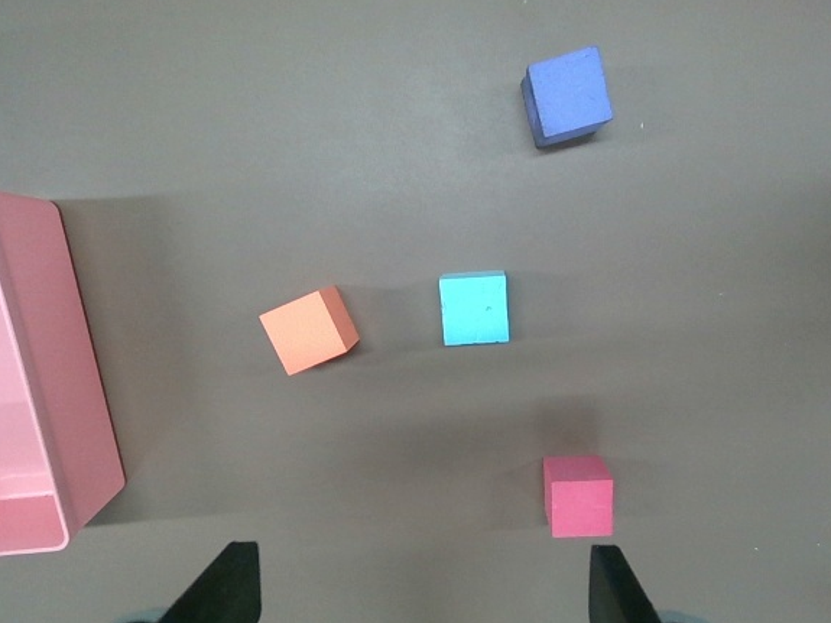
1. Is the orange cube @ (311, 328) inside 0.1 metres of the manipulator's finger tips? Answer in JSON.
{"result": false}
